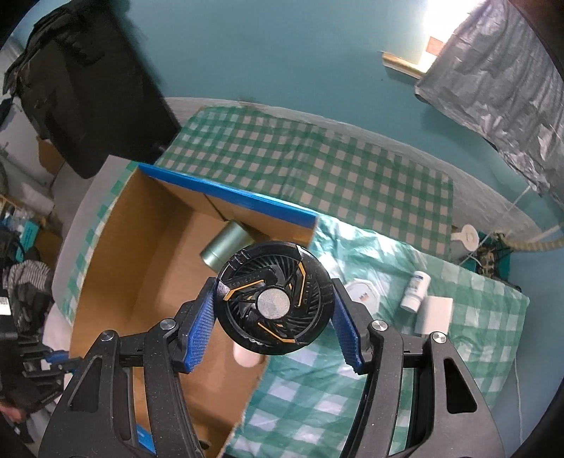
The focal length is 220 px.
Find the distance between the white block at [434, 314] and the camera.
a: 0.102 meters
b: 0.787 meters
c: 0.398 meters
d: 0.201 meters
=> d
Find the distance between the white pill bottle at [415, 291] and the camera.
a: 0.122 meters
b: 0.218 meters
=> b
Find the distance between the green tin at [227, 248] and the camera.
a: 0.249 meters
b: 0.479 meters
=> a
Find the distance between pixel [251, 53] and the camera.
a: 0.547 meters
b: 1.124 meters
=> a
